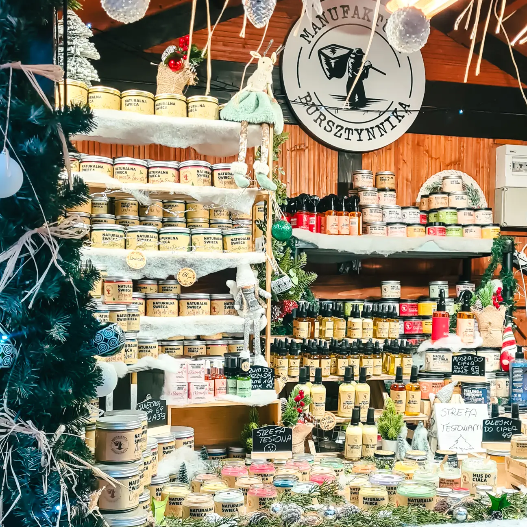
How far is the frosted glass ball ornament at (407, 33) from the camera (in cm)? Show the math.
Endpoints: (408, 6), (408, 54)
Physical span ≈ 14.4 cm
Span in the image = 54 - 6 = 48 px
Focal length ≈ 680 px
Depth = focal length · physical span / span in the image = 680 · 14.4 / 48 = 204.0 cm
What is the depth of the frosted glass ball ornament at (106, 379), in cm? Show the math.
Endpoints: (106, 361), (104, 396)
Physical span ≈ 8.0 cm
Span in the image = √((106 - 104)² + (396 - 361)²) = 35 px
Depth = focal length · physical span / span in the image = 680 · 8.0 / 35 = 155.4 cm
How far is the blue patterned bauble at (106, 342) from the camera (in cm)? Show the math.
Endpoints: (91, 340), (125, 340)
Physical span ≈ 7.1 cm
Span in the image = 125 - 91 = 34 px
Depth = focal length · physical span / span in the image = 680 · 7.1 / 34 = 142.0 cm
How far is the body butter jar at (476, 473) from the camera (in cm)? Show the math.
Endpoints: (472, 456), (472, 494)
Physical span ≈ 13.5 cm
Span in the image = 494 - 456 = 38 px
Depth = focal length · physical span / span in the image = 680 · 13.5 / 38 = 241.6 cm
